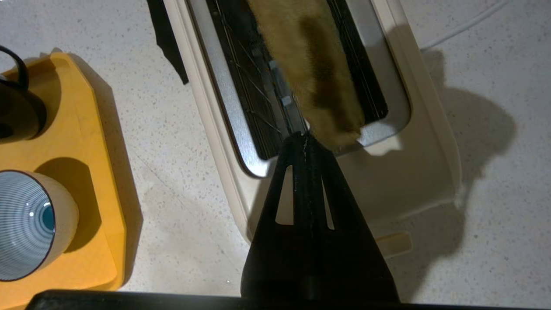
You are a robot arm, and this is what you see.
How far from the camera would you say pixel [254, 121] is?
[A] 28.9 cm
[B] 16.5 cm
B
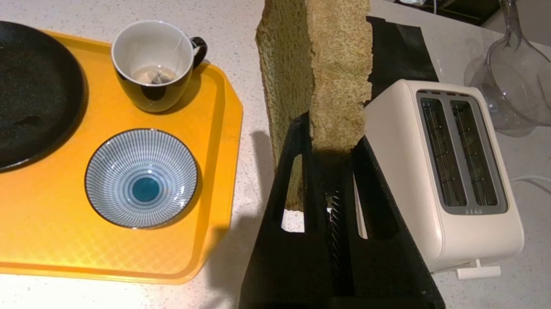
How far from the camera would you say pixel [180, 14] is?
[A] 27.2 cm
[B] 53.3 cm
B
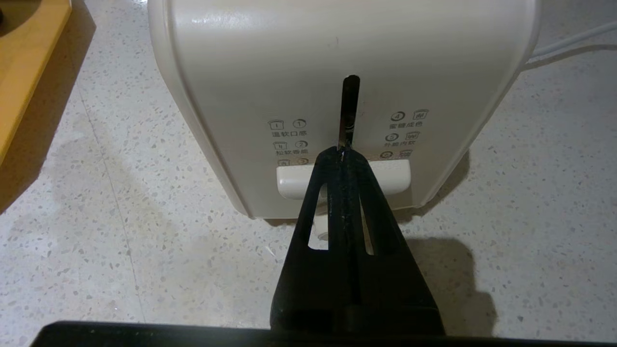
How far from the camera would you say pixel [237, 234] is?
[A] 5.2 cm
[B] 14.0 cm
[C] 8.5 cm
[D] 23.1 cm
D
